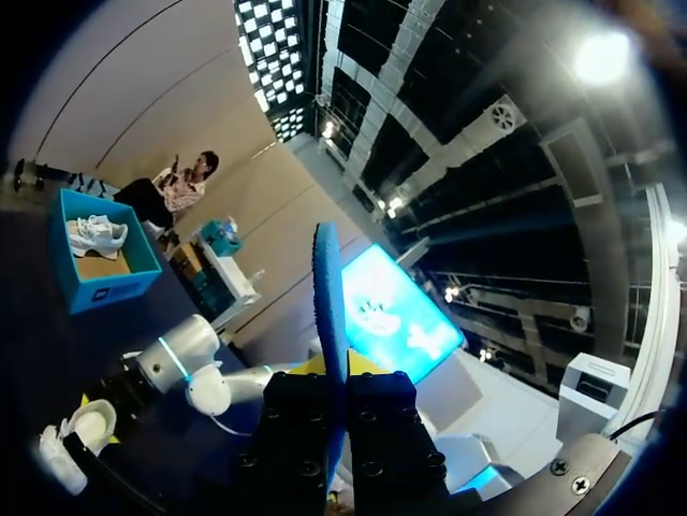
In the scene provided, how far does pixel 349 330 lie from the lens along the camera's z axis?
5.285 ft

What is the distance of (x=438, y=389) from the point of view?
2.018 metres

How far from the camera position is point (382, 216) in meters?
7.255

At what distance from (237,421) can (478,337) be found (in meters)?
8.135

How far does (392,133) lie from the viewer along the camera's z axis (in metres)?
4.669

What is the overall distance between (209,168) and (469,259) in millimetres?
5936

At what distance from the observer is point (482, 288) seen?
547.5 cm

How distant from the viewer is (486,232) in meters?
4.354

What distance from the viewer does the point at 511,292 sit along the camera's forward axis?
14.995ft

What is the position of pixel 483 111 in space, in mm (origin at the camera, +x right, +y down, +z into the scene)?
(2322, -2483, 2541)

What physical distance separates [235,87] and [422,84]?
11.016 feet

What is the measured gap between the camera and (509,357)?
557.4 cm

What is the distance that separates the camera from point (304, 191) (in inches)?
94.35

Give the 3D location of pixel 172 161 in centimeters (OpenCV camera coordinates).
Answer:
(-171.7, -103.0, 165.9)

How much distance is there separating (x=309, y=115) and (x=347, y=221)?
19.905 feet

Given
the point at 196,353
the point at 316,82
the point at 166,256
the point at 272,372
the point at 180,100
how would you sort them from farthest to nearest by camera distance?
the point at 316,82 > the point at 166,256 > the point at 180,100 > the point at 272,372 > the point at 196,353

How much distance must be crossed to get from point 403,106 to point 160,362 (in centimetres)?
518.3

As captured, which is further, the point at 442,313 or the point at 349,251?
the point at 349,251

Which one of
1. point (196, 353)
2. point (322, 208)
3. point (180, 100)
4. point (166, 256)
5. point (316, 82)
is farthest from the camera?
point (316, 82)

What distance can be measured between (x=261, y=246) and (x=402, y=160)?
4347 mm

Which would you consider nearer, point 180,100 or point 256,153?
point 180,100

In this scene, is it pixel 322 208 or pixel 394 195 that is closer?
pixel 322 208

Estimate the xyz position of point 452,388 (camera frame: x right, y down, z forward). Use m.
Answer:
(1.222, 1.377, 2.012)
